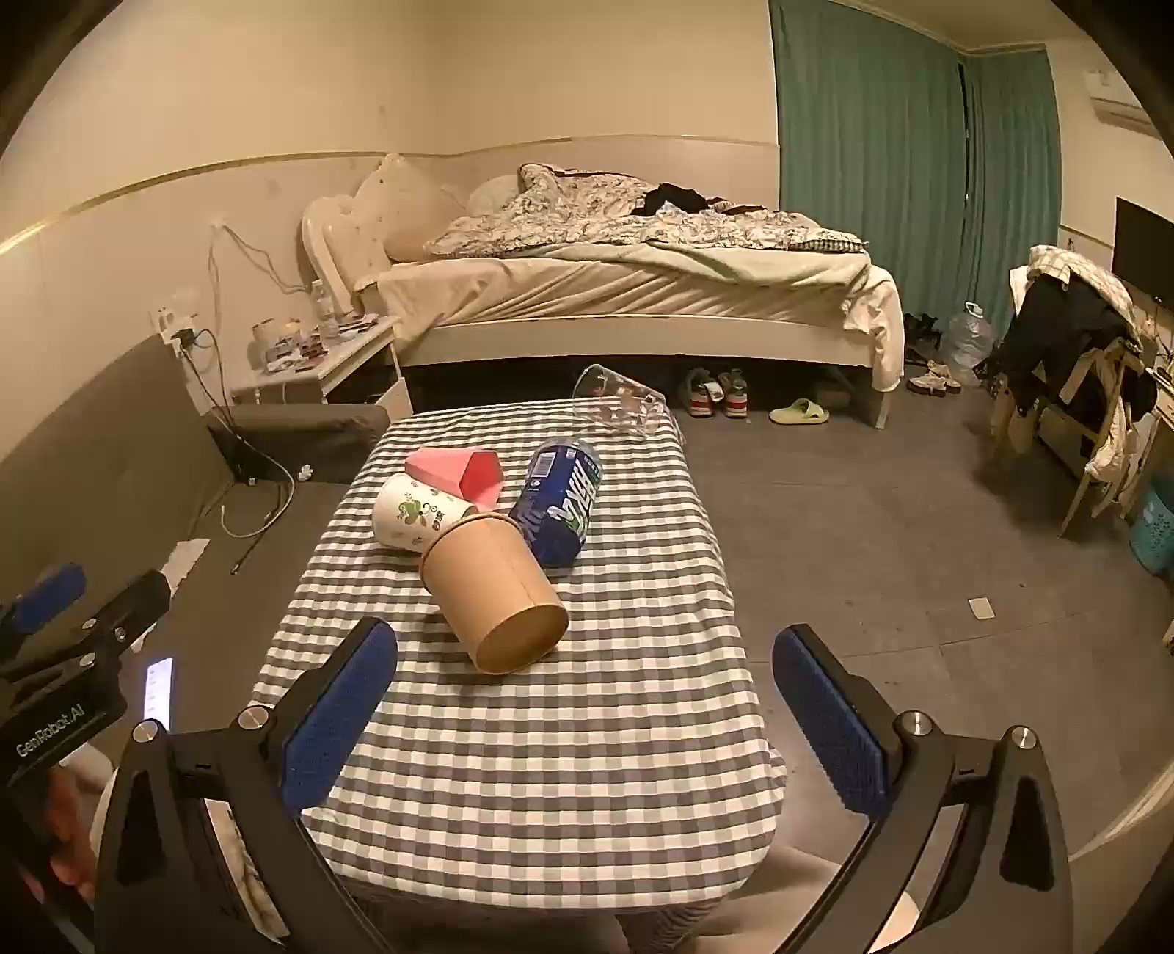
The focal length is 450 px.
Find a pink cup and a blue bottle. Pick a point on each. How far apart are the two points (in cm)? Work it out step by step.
Pink cup: pixel (463, 474), depth ≈ 40.9 cm
Blue bottle: pixel (560, 500), depth ≈ 36.4 cm
Gap across the image ≈ 9.6 cm
Depth gap = 40.9 - 36.4 = 4.5 cm
Total distance = √(gap across the image² + depth gap²) = √(9.6² + 4.5²) = 10.6 cm
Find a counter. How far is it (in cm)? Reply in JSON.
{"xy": [558, 749], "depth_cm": 25.9}
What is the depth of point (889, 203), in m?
2.093
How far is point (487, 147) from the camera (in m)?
2.201
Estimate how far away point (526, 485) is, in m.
0.382
